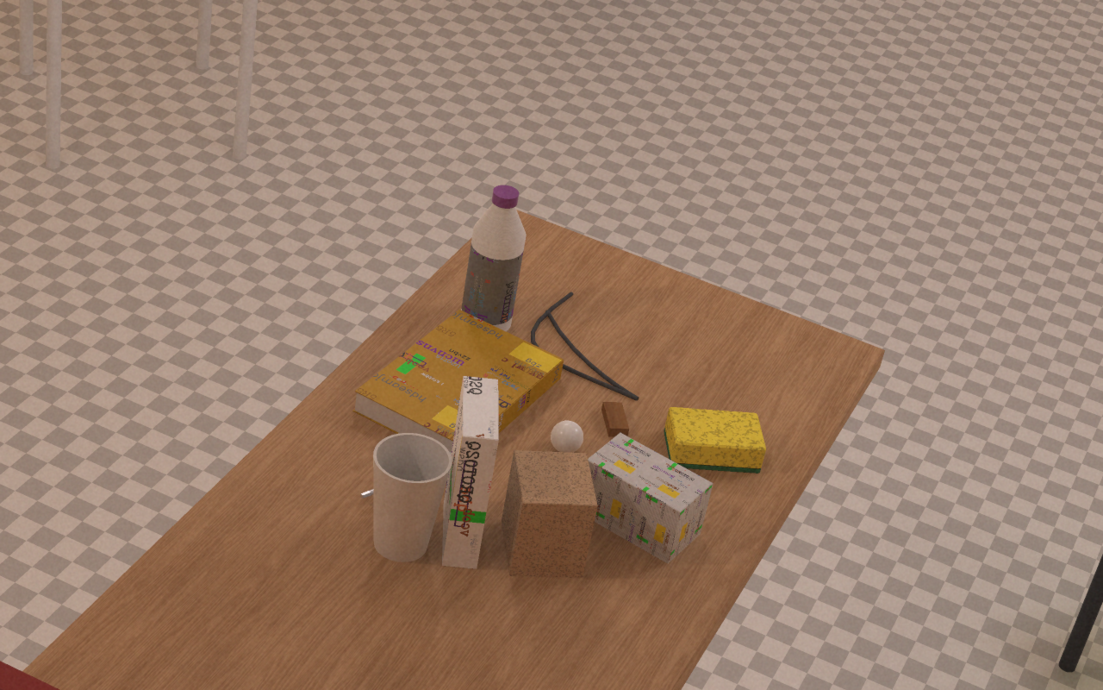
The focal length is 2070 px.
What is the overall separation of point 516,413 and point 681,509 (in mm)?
277

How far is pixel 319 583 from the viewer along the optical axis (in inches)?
80.91

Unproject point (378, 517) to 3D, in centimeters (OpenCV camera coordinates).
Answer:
(-17.3, 17.2, 207.4)

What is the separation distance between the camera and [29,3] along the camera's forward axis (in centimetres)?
432.8

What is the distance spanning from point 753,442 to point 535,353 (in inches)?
10.85

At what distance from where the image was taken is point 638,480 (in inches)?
84.52

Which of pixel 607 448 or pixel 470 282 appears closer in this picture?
pixel 607 448

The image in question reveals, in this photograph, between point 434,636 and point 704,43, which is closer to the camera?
point 434,636

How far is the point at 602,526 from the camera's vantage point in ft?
7.185

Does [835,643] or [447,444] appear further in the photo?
[835,643]

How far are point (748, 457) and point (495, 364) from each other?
30.5cm

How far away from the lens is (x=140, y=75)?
14.746 ft

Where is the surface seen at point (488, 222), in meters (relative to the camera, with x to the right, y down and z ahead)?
(-0.073, -0.140, 2.370)

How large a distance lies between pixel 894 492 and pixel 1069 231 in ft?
3.693

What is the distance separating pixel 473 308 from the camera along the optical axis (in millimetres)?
2426

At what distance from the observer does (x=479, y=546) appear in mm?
2088

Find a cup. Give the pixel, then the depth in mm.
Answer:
[407,493], 2033 mm

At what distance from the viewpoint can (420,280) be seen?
4.015 meters
